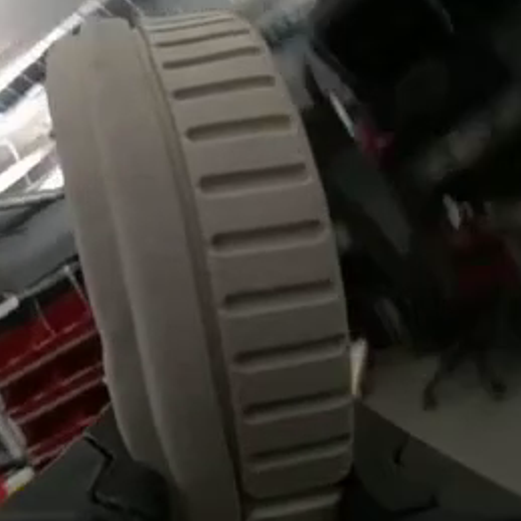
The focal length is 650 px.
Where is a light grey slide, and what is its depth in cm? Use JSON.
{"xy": [194, 186], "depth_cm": 6.7}
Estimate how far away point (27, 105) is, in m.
4.549
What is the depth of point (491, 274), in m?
3.557
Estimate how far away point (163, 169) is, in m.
0.067
